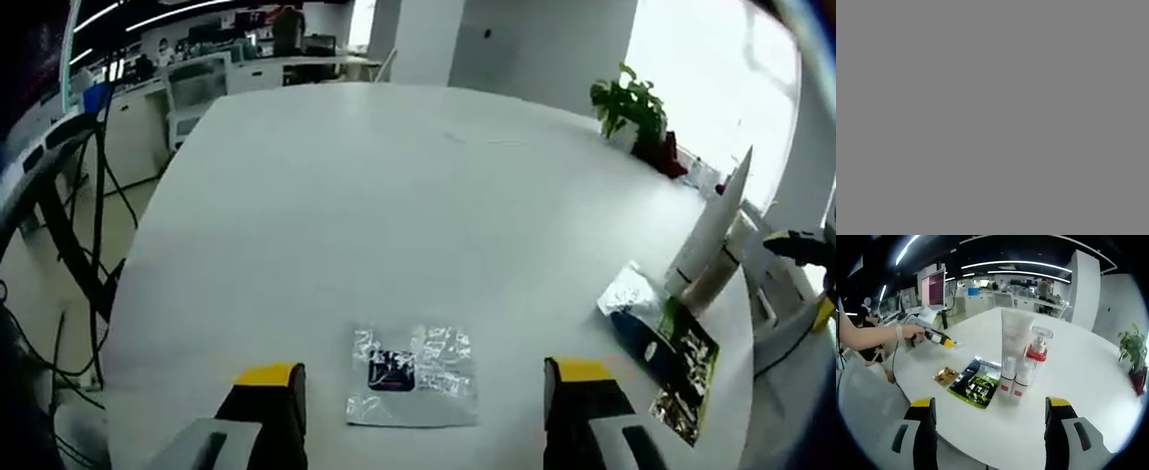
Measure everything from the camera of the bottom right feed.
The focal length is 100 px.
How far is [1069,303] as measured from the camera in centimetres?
207.3

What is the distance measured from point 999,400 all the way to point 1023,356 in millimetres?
125

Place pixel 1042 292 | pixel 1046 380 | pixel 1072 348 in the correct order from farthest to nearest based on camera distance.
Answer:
pixel 1042 292 > pixel 1072 348 > pixel 1046 380

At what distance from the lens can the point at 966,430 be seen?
0.549ft

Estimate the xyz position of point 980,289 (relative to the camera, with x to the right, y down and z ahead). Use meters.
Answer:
(-0.527, -3.312, 4.606)

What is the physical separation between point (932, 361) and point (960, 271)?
18.922 feet

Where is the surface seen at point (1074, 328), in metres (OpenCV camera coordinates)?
(0.762, -0.223, 0.692)

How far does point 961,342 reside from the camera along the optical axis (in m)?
0.46

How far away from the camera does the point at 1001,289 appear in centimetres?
467.2

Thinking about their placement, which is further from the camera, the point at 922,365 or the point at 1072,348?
the point at 1072,348

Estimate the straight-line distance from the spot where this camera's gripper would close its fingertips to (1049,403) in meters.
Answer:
0.07

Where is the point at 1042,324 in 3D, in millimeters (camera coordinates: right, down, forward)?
(388, -223, 694)

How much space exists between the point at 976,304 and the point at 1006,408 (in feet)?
9.25

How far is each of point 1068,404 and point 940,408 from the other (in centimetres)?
25.1

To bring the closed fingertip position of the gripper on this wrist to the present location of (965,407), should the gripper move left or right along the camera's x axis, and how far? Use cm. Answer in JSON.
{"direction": "left", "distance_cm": 7.1}

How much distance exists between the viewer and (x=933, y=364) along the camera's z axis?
1.090 feet

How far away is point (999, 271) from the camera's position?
4263 millimetres

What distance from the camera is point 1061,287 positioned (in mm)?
3700

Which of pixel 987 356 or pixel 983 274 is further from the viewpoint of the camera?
pixel 983 274

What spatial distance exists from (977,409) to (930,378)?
17.9cm

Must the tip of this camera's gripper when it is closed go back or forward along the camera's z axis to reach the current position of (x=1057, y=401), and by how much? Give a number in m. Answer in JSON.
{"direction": "back", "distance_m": 0.043}

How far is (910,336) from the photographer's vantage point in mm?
288

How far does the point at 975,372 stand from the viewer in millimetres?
304

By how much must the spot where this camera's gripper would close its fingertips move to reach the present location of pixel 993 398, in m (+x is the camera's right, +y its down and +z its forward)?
(-0.004, 0.054, 0.108)

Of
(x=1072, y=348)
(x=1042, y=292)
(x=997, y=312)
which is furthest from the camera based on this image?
(x=1042, y=292)

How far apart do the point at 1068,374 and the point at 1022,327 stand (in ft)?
0.91

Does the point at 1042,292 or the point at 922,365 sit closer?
the point at 922,365
